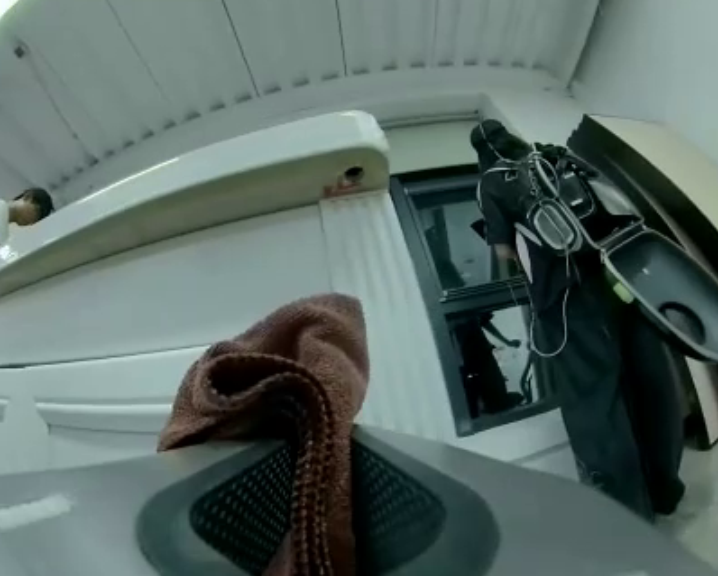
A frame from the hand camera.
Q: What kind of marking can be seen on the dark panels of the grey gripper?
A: They have a grid-like texture of small raised dots or holes.
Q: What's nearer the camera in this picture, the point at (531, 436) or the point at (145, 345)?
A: point at (145, 345)
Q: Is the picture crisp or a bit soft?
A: A bit soft and blurry
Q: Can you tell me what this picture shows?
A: A grey gripper holds a folded brown cloth in a mostly white room, with a person in dark clothes wearing equipment and cables standing near a dark-framed window or glass panel.
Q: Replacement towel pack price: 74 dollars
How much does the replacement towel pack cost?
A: The replacement towel pack costs 74 dollars.
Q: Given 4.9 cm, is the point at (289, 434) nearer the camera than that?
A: No
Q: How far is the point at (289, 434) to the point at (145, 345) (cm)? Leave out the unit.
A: 13.3
